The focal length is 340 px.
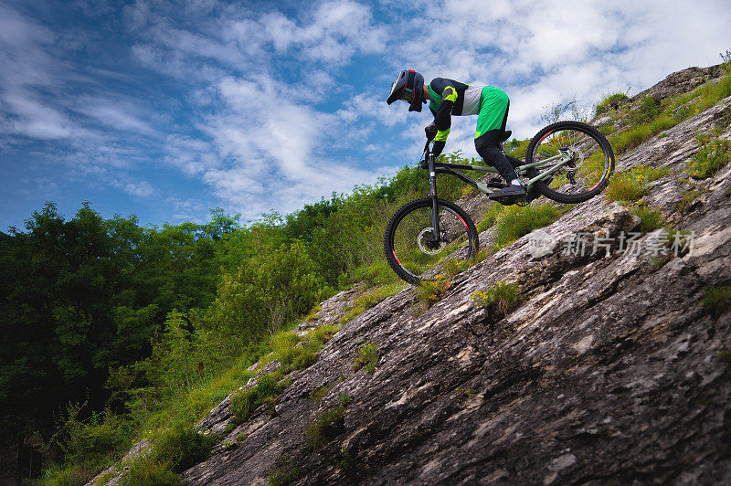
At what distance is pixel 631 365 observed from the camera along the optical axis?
2.95 meters

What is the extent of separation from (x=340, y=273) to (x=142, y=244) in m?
32.0

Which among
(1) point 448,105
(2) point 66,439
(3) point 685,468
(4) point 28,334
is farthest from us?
(4) point 28,334

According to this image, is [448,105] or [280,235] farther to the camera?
[280,235]

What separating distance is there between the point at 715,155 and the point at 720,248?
2669 millimetres

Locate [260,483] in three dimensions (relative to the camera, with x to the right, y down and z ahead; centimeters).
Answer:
(-161, 371, 527)

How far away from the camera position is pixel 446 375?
448cm

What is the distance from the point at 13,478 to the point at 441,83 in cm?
5538

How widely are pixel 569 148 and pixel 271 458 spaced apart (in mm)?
7615

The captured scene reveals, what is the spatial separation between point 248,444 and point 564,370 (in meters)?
6.62

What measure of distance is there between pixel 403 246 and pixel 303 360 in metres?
8.38

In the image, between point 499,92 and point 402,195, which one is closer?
point 499,92

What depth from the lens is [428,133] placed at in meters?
6.23

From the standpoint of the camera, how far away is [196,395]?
13.8 meters

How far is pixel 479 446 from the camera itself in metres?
3.26

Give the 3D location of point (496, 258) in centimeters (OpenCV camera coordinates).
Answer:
(245, 30, 640)

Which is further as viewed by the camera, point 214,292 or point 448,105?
point 214,292

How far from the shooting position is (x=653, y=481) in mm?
2059

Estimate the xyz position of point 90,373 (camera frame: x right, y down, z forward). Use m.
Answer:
(-29.17, 13.79, 36.22)

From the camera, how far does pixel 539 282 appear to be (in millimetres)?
4941

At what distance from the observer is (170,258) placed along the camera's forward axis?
5153cm

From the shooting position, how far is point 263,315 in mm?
18375

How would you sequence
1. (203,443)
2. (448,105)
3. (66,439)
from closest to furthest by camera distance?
(448,105), (203,443), (66,439)
